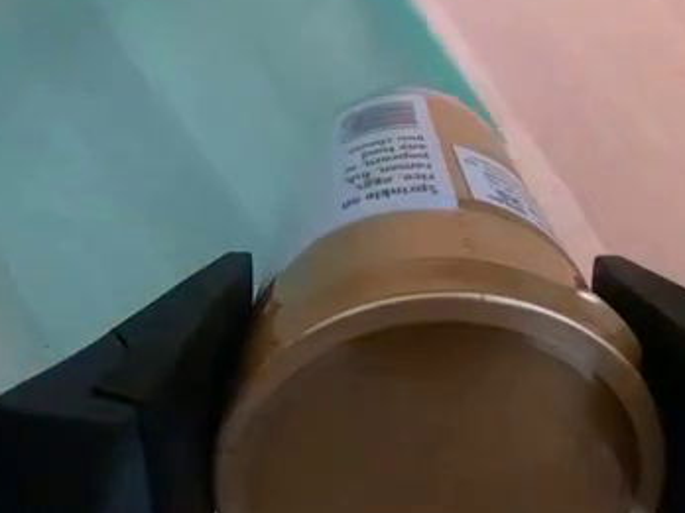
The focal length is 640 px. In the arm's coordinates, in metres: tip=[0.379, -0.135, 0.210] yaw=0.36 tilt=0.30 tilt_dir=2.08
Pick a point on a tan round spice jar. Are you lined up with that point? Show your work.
Tan round spice jar: pixel (445, 403)
Where the gripper would land: (430, 278)
Gap right in the picture ≈ 0.000 m
Gap up in the picture ≈ -0.009 m
Picture right, in the arm's axes = (cos(yaw), sin(yaw)) = (cos(0.36), sin(0.36)) = (0.936, 0.352)
Picture up, in the arm's axes = (-sin(yaw), cos(yaw)) = (-0.352, 0.936)
Move = gap right × picture right + gap up × picture up = 0.000 × (0.936, 0.352) + (-0.009) × (-0.352, 0.936) = (0.003, -0.008) m
Target = tip + move = (0.379, -0.135) + (0.003, -0.008) = (0.382, -0.143) m
Distance to move = √(0.003² + (-0.008)²) = 0.009 m
Lined up (within 0.02 m)? 0.009 < 0.02, so yes
